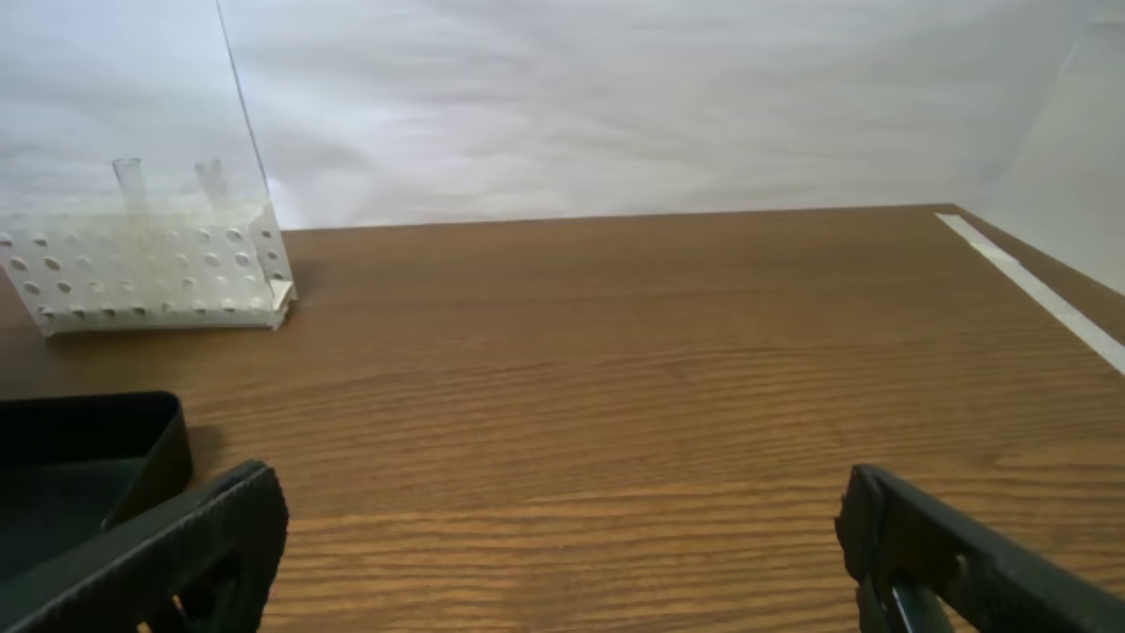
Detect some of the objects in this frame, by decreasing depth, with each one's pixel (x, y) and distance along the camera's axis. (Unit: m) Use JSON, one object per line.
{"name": "white test tube rack", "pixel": [225, 264], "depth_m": 0.415}
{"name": "black plastic bin", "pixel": [72, 470], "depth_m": 0.322}

